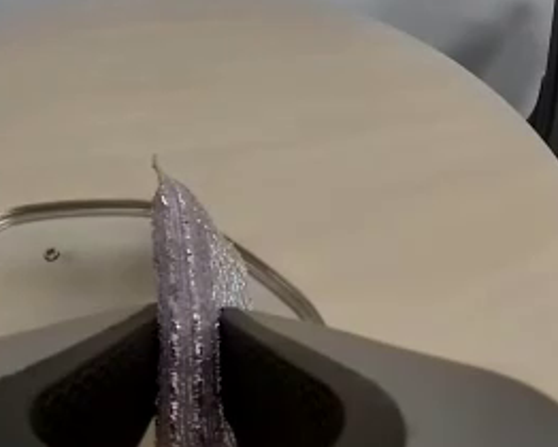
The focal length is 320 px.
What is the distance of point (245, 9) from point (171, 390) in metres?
0.62

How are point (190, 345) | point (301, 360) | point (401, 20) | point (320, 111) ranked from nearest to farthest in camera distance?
point (301, 360) → point (190, 345) → point (320, 111) → point (401, 20)

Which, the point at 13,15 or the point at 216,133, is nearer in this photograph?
the point at 216,133

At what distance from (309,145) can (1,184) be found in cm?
30.3

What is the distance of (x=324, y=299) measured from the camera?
0.762 ft

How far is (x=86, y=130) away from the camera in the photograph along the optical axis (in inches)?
11.00

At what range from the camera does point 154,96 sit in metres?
0.33

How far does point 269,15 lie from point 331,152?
1.201 ft

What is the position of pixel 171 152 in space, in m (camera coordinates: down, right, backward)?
(-0.065, -0.099, -0.282)

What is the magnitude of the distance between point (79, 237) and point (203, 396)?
173mm

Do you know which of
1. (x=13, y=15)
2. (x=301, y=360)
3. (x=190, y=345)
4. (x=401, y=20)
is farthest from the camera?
(x=401, y=20)

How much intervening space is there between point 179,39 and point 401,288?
0.44 metres

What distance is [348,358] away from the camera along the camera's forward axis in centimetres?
8.3

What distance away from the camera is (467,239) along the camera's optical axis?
286 millimetres

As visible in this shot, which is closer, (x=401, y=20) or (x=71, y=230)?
(x=71, y=230)

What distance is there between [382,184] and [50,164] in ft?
1.03

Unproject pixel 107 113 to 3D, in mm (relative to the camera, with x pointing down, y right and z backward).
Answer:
(-114, -184, -298)

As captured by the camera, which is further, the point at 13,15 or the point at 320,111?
the point at 13,15

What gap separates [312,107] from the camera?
35.5cm

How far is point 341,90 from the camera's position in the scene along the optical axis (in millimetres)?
387

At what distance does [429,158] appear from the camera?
0.34 m

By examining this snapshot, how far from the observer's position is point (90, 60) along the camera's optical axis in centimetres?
35.5

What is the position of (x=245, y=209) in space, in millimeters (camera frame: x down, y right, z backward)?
(-11, -26, -261)
